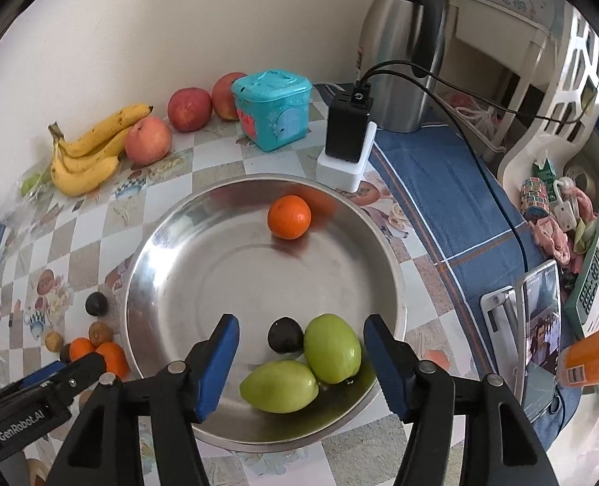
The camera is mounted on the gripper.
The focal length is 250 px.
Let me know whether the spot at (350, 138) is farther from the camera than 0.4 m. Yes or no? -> No
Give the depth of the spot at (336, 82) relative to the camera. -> Approx. 41.6 cm
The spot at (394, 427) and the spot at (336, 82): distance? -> Approx. 53.9 cm
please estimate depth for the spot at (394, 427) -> Approx. 14.6 cm
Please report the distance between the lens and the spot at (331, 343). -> Approx. 15.3 cm
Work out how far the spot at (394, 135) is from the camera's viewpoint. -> Approx. 32.9 cm
